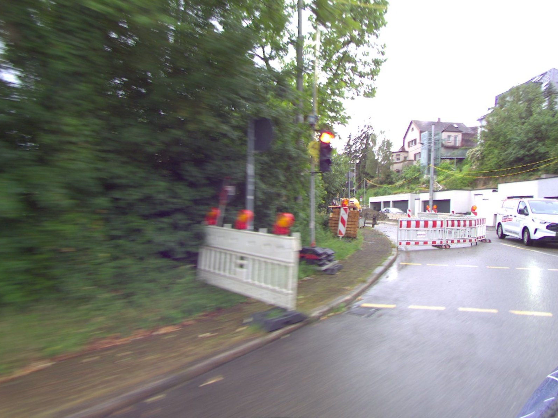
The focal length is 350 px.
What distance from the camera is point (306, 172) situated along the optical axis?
1169 cm

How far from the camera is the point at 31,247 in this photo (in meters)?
4.10

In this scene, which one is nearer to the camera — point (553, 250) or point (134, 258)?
point (134, 258)

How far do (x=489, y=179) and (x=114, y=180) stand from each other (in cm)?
4471

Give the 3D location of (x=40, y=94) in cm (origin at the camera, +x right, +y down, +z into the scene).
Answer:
(-307, -142, 447)

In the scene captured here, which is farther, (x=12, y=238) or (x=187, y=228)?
(x=187, y=228)

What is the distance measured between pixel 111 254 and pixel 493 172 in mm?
44531

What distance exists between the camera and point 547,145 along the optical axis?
32386 millimetres

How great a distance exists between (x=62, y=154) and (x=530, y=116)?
4904 cm

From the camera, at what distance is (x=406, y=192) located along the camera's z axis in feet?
146

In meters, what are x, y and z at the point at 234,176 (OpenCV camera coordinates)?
(-0.76, -0.54, 5.90)

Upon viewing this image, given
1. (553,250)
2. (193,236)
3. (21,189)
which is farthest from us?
(553,250)

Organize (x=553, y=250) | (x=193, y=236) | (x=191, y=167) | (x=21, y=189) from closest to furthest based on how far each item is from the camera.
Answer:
(x=21, y=189) < (x=191, y=167) < (x=193, y=236) < (x=553, y=250)

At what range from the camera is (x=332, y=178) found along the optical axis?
18.3 metres

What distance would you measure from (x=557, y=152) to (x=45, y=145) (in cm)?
3866

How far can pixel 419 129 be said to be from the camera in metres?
65.4

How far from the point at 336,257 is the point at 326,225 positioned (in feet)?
14.0

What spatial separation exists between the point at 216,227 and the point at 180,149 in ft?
4.36

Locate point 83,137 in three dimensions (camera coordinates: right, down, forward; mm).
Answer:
(-2585, -916, 4581)

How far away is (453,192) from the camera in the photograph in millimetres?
34578

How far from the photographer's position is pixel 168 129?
496cm

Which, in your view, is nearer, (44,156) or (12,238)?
(12,238)

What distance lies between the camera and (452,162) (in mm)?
59315
